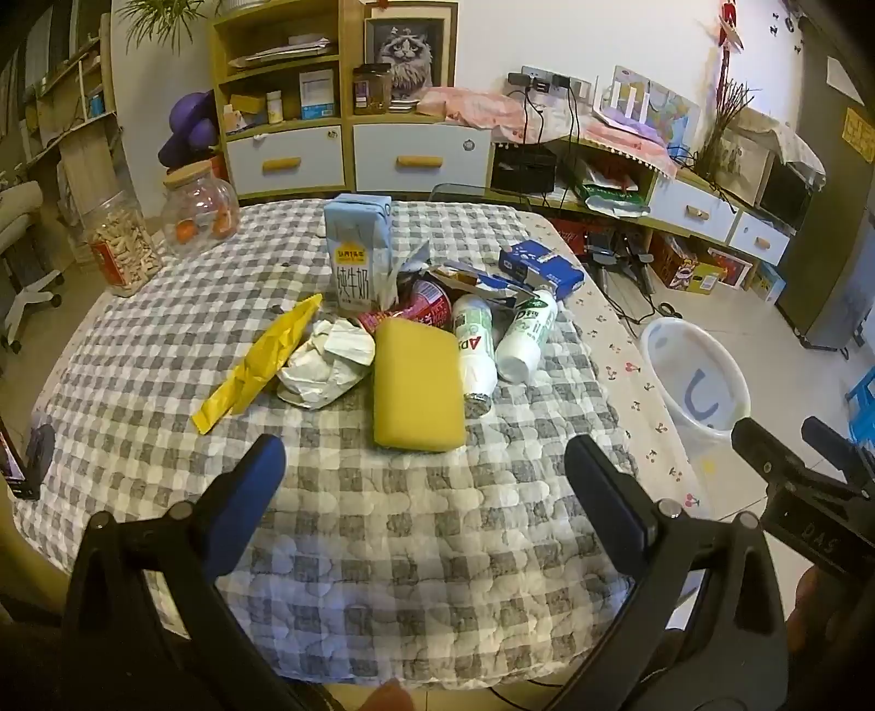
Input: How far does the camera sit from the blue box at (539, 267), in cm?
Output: 35.7
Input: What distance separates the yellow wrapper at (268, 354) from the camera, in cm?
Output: 21.9
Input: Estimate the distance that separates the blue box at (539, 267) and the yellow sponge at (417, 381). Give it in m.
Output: 0.225
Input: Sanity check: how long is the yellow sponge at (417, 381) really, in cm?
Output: 8.6
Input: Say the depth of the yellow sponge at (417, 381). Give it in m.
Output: 0.213
